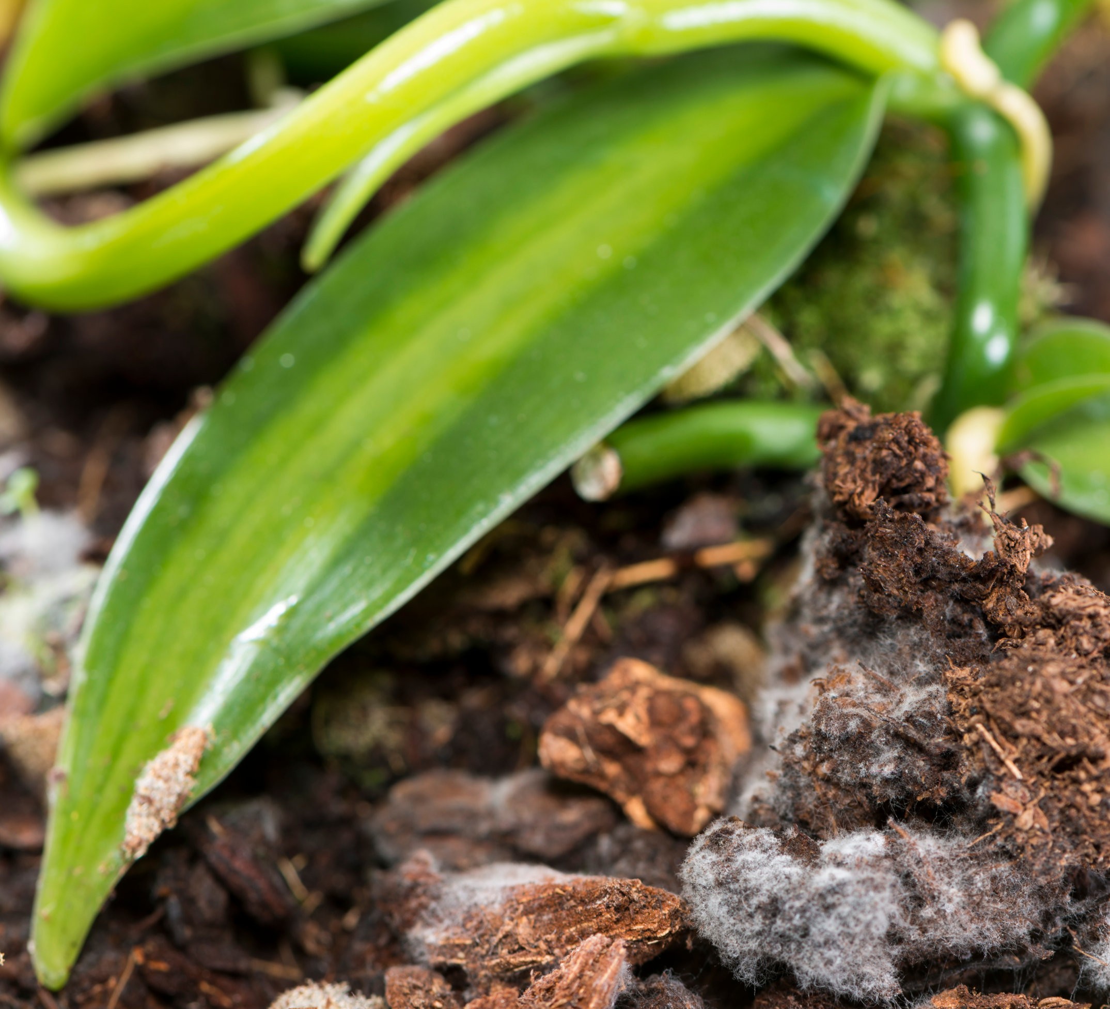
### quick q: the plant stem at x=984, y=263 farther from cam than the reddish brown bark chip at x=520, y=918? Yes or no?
Yes.

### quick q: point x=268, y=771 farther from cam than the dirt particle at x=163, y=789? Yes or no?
Yes.

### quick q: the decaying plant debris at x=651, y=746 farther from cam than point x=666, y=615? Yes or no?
No.

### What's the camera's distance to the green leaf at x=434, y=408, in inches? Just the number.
6.3

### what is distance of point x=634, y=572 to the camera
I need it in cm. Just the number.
17.9

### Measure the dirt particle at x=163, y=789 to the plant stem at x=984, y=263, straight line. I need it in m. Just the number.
0.126

